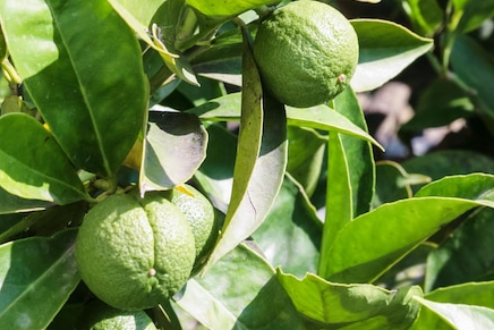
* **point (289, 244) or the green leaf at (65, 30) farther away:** point (289, 244)
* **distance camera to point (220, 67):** 57.7 cm
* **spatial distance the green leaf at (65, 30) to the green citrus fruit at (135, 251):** 8.6 cm
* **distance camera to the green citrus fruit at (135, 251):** 51.2 cm
